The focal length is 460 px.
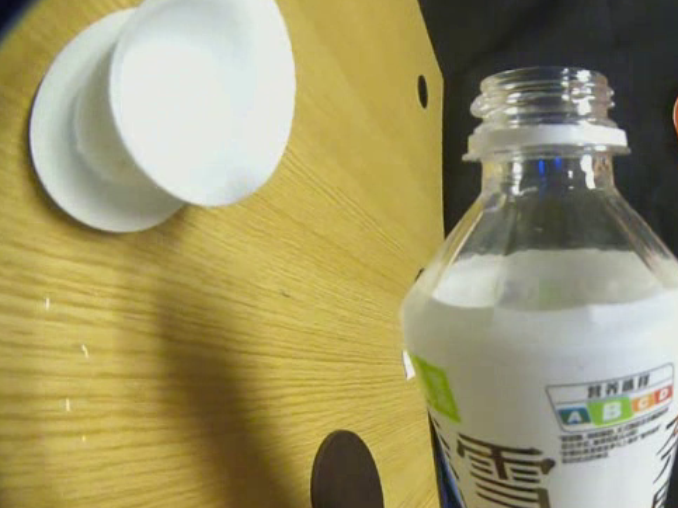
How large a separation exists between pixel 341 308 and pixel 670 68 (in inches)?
26.99

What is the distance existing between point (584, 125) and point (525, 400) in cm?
5.6

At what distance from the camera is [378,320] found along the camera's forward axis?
1.259 feet

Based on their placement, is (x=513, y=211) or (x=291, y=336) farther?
(x=291, y=336)

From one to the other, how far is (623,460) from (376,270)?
0.350 meters

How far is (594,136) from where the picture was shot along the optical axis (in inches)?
2.77

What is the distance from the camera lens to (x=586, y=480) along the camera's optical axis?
0.059 m

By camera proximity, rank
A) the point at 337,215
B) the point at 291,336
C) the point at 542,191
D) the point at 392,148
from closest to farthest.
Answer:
the point at 542,191 < the point at 291,336 < the point at 337,215 < the point at 392,148

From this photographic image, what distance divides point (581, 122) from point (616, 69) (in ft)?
2.365

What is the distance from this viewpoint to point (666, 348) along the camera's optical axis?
53 mm

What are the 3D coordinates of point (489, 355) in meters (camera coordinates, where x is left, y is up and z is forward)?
(-0.021, -0.017, 0.062)

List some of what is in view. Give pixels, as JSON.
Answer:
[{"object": "water bottle", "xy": [556, 395]}]

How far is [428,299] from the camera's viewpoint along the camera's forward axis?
0.075 meters

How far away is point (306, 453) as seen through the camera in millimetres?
246

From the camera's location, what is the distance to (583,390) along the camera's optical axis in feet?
0.180

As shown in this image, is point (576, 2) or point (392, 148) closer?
point (392, 148)

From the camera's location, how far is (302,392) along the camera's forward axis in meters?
0.263

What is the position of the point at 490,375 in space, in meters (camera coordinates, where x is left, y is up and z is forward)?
(-0.022, -0.020, 0.062)
